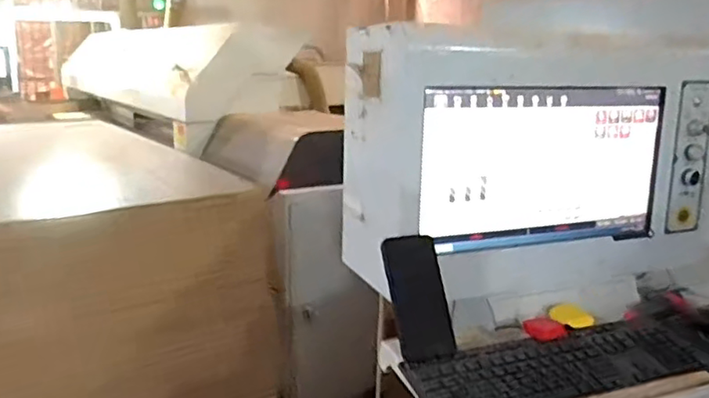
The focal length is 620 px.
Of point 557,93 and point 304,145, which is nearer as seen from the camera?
point 557,93

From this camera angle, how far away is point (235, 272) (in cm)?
224.6

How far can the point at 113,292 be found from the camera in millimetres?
2117

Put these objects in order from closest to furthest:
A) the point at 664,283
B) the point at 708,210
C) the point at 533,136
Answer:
1. the point at 533,136
2. the point at 664,283
3. the point at 708,210

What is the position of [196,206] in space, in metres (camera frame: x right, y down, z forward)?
(-0.562, 0.025, 2.211)

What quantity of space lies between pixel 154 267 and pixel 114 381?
40.0 centimetres

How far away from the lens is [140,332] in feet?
7.103

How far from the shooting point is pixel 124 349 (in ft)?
7.031

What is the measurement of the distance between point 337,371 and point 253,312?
0.708 meters

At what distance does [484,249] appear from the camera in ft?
3.419

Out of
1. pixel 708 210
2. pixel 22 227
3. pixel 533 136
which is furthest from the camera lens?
pixel 22 227

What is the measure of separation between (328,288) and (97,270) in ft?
3.355

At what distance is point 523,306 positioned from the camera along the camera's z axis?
3.604 ft

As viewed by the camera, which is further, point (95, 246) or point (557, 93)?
point (95, 246)

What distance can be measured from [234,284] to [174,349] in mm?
305

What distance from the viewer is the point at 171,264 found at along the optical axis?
2.190m

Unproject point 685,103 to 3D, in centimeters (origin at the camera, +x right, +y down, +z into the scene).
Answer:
(59.8, -17.4, 112.3)

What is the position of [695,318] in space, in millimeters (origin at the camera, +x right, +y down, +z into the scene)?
(589, 205, 1088)

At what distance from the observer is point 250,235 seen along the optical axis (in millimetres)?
2281

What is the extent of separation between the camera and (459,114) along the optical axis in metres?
0.910

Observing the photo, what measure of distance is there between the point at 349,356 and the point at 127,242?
1.113 m

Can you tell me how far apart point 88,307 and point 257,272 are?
1.887ft

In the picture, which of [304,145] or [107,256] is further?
[304,145]
